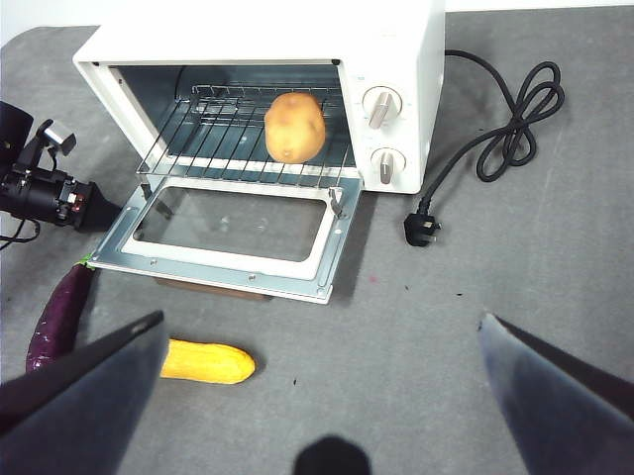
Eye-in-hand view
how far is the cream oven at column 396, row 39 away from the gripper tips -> The cream oven at column 396, row 39 lies roughly 31.8 centimetres from the fingertips.
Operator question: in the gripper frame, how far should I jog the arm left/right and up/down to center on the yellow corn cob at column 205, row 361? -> To line the gripper up with the yellow corn cob at column 205, row 361 in its own frame, it should move 11.2 centimetres left and 19.2 centimetres down.
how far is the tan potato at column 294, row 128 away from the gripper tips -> The tan potato at column 294, row 128 lies roughly 34.0 centimetres from the fingertips.
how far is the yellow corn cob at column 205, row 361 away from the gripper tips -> The yellow corn cob at column 205, row 361 lies roughly 32.5 centimetres from the fingertips.
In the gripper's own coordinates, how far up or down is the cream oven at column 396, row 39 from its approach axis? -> The up/down move of the end effector in its own frame that lines it up with the cream oven at column 396, row 39 is 9.1 centimetres up.
